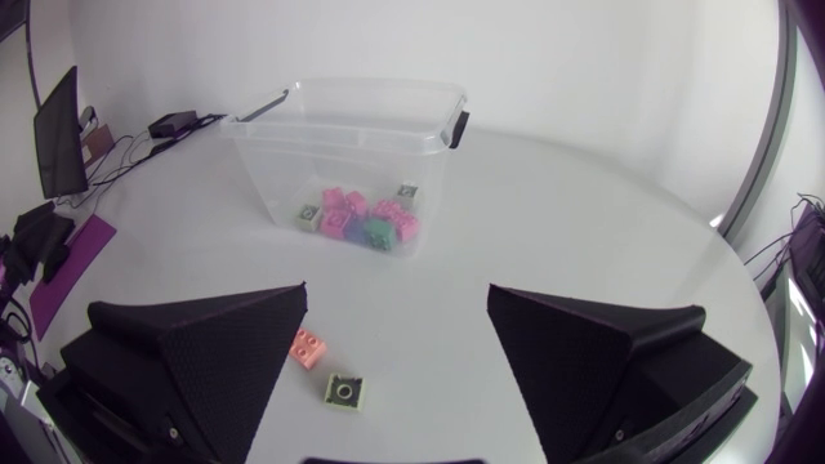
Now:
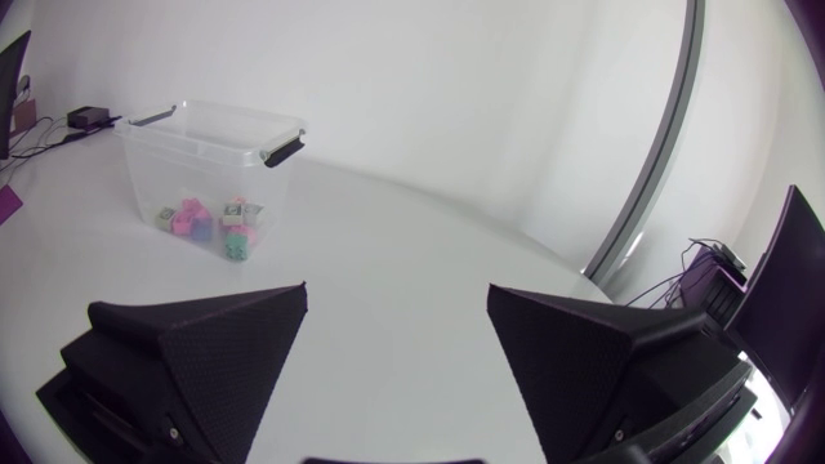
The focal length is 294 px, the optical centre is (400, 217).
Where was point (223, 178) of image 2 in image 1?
[395, 168]
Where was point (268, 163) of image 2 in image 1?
[452, 144]
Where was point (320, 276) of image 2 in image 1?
[503, 259]
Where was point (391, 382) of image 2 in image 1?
hidden
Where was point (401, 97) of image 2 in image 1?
[531, 46]
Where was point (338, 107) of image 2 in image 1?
[465, 64]
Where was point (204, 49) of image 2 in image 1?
[291, 29]
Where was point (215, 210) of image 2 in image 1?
[382, 204]
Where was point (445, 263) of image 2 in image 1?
[613, 227]
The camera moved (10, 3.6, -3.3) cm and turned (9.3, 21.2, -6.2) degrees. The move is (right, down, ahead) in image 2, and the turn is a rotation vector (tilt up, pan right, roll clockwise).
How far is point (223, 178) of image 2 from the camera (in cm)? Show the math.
In image 1: (395, 168)
Lens distortion: too large to triangulate
Depth ≈ 28.7 cm
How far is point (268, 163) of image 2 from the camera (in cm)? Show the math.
In image 1: (452, 144)
Lens distortion: too large to triangulate
Depth ≈ 30.3 cm
